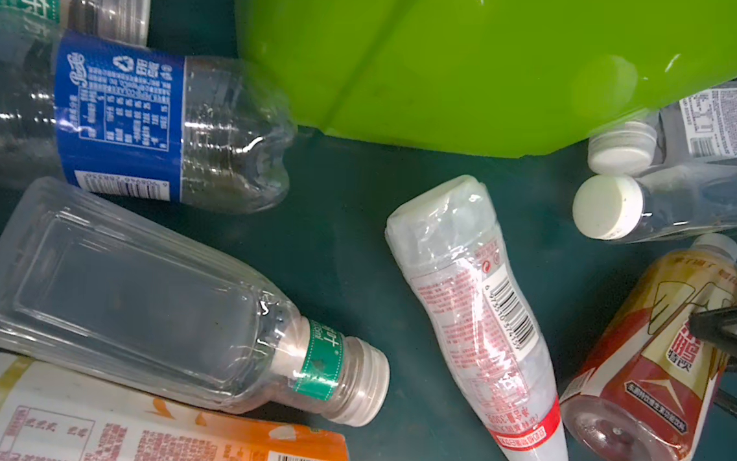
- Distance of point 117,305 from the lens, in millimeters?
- 151 mm.
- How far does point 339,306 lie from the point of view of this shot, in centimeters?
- 24.2 cm.
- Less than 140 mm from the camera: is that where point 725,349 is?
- No.
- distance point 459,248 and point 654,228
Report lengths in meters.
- 0.169 m.
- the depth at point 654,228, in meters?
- 0.294 m.
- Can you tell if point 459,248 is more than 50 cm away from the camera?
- No.
